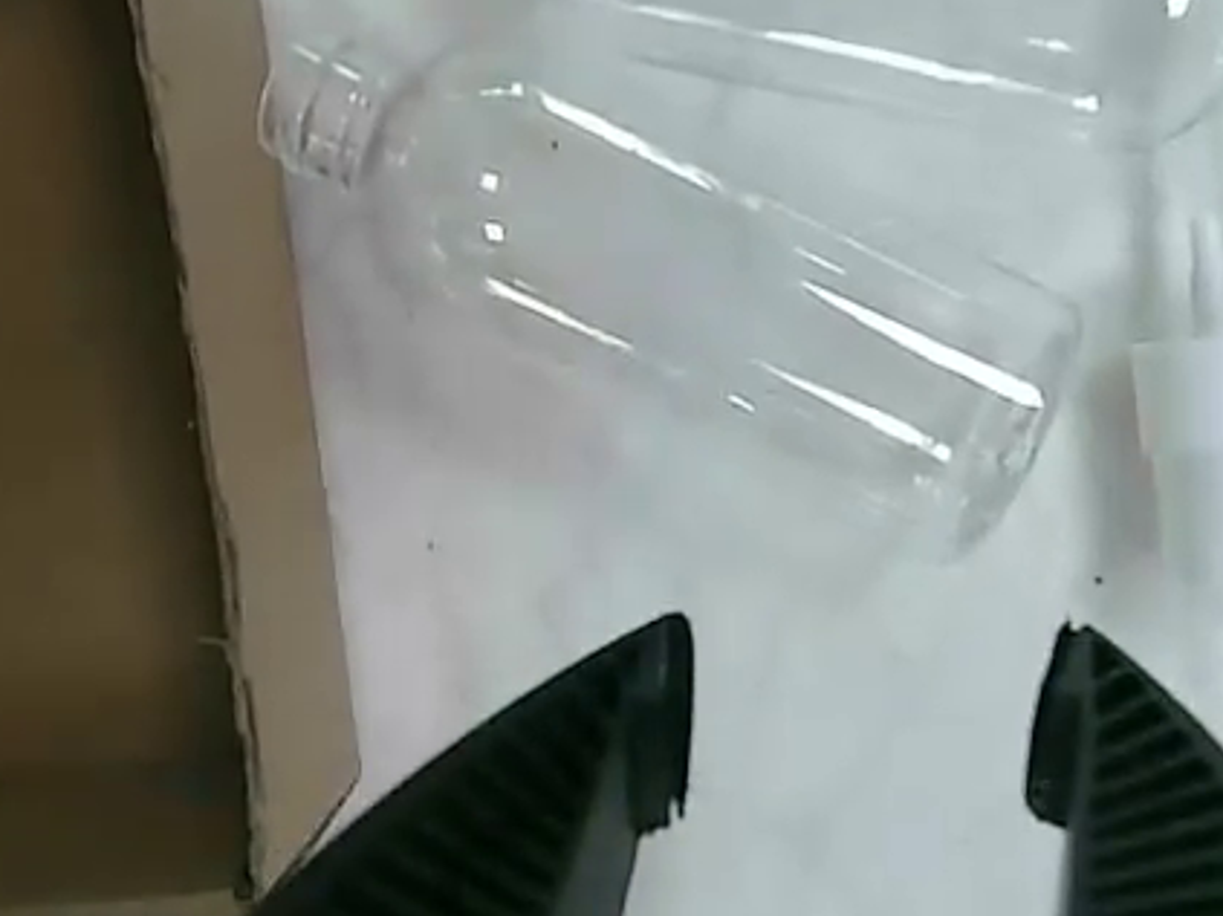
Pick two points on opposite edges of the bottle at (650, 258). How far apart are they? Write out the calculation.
Physical span ≈ 12.9 cm
Endpoints: (270, 78), (1038, 442)
Span in pixels = √((1038 - 270)² + (442 - 78)²) = 850 px
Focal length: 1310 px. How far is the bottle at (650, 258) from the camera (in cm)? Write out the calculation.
Distance from the camera = focal length × physical span / span in pixels = 1310 × 12.9 / 850 = 19.9 cm
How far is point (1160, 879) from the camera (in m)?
0.097
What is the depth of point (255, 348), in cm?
17.9
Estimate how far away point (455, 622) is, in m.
0.211
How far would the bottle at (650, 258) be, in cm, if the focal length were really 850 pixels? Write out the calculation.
Distance from the camera = focal length × physical span / span in pixels = 850 × 12.9 / 850 = 12.9 cm
